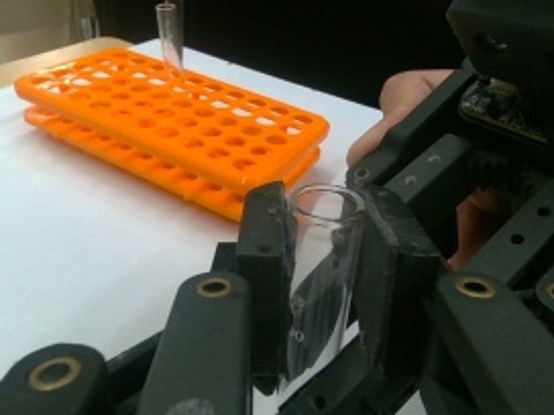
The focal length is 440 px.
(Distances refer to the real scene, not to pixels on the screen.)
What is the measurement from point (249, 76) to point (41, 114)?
24.5cm

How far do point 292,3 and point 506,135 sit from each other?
44.24 inches

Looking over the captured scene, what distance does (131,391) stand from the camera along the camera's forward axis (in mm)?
68

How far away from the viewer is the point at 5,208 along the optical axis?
310 millimetres

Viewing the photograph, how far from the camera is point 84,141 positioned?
35.4 centimetres

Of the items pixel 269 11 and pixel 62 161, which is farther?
pixel 269 11

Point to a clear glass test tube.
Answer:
[322, 275]

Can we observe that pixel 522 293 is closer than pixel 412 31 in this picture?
Yes

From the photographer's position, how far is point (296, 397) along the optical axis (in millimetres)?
95

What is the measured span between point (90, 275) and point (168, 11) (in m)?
0.209

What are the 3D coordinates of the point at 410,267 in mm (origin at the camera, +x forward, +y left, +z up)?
(76, -23, -10)

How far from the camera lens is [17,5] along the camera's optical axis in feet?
5.009

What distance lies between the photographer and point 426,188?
0.128 m

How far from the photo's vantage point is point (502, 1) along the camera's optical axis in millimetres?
104

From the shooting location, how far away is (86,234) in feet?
0.982

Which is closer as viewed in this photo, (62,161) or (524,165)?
(524,165)

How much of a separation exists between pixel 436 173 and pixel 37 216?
280 millimetres

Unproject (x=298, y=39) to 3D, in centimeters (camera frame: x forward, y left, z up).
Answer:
(116.5, -5.6, 44.1)
